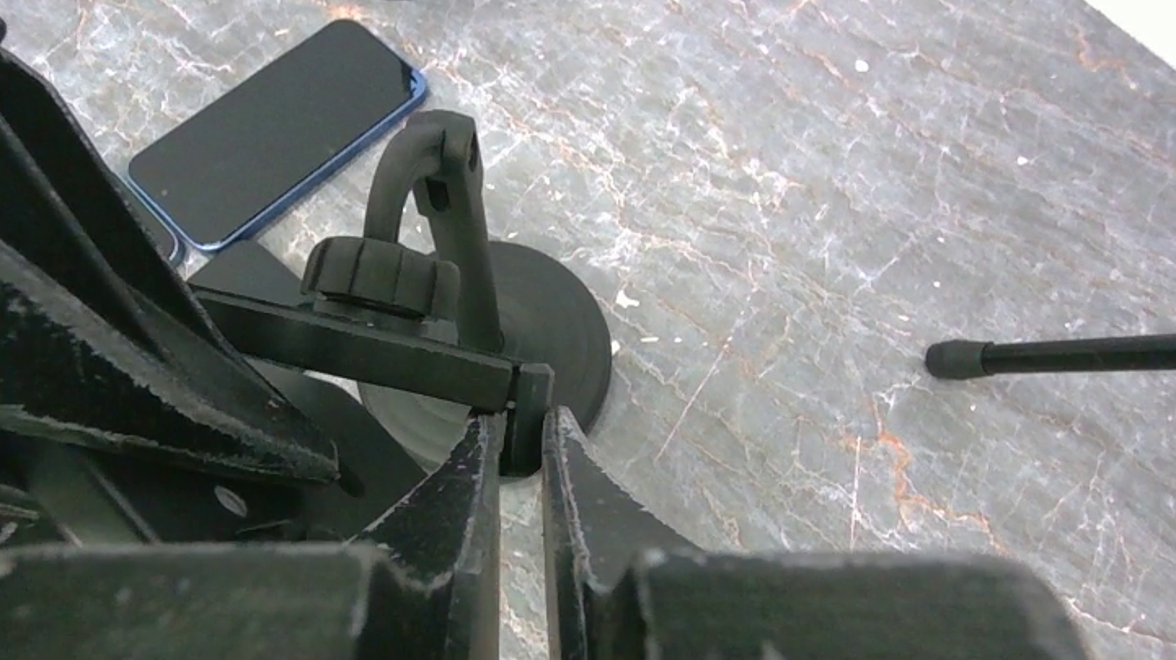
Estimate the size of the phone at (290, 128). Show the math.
Actual size: about 14.4 cm
Opposite edges: (163, 216), (395, 56)
Size in the image = sqrt((395 - 163)^2 + (216 - 56)^2) = 282 px
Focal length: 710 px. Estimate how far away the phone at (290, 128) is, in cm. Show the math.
Distance = focal length * actual size / size in the image = 710 * 14.4 / 282 = 36.3 cm
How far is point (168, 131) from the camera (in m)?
0.35
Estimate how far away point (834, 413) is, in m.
0.32
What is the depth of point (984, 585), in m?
0.03
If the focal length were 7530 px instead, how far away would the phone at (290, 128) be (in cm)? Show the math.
Distance = focal length * actual size / size in the image = 7530 * 14.4 / 282 = 384.5 cm
